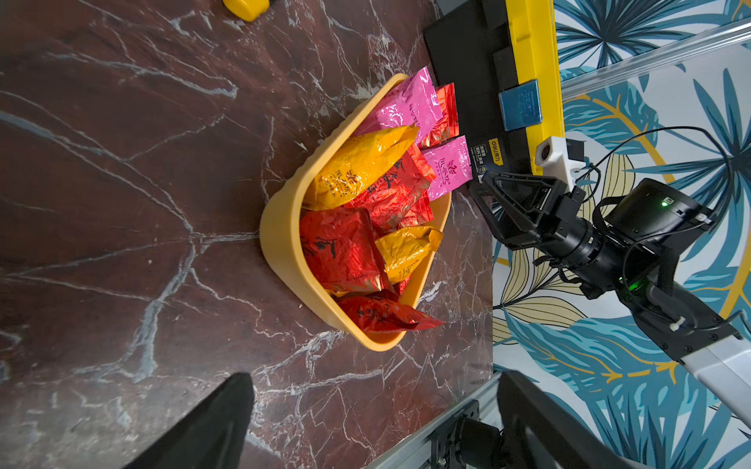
Seen from the wrist camera, the shallow yellow plastic storage box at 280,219 is offset from the fingertips by 6.1 centimetres left.
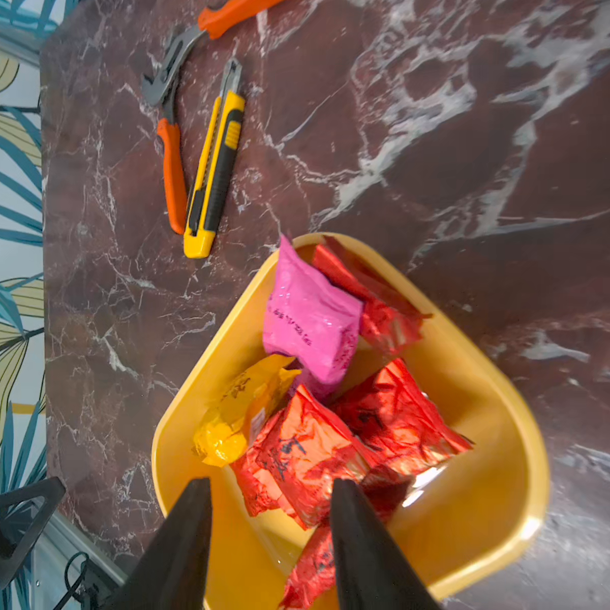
Seen from the wrist camera, the red tea bag at 394,318 is offset from the fingertips by 5.1 centimetres right.
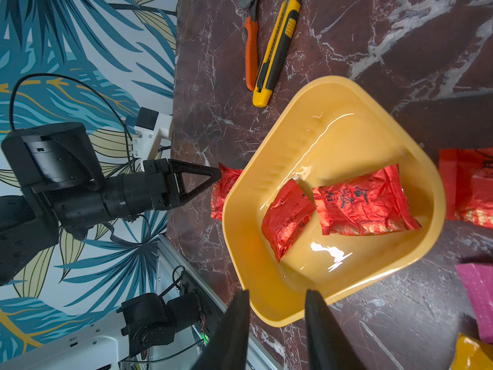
Seen from the wrist camera, the yellow-and-black utility knife is offset from the fingertips by 0.3 centimetres right.
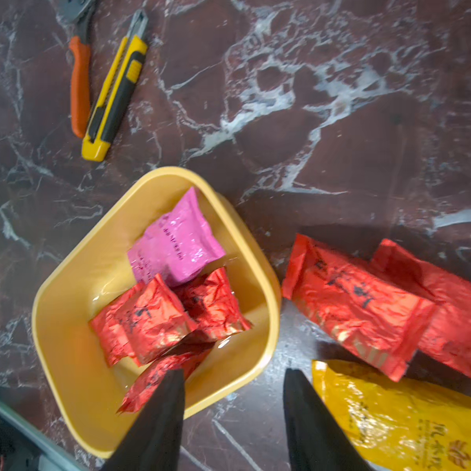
Seen from the wrist camera, the red tea bag at 373,316 is offset from the fingertips by 9.4 centimetres right.
